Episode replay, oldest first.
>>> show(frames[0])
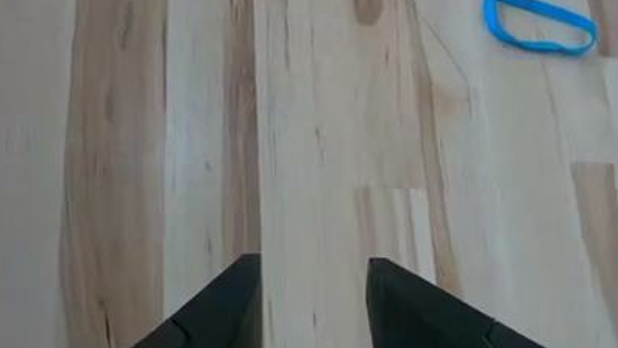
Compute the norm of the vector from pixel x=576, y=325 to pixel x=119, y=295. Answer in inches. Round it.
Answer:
~9 in.
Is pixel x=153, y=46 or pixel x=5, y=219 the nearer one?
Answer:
Pixel x=5, y=219.
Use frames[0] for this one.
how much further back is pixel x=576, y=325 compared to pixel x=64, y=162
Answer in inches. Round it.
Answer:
~2 in.
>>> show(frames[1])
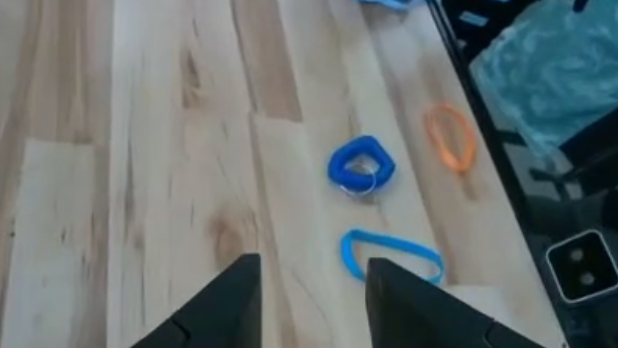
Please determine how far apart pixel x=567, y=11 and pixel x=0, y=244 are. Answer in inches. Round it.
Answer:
~91 in.
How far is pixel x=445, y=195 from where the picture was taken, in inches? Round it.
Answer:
~15 in.
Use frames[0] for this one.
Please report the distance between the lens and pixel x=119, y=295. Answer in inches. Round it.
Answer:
~8 in.
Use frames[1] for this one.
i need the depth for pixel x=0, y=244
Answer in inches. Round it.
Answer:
~9 in.
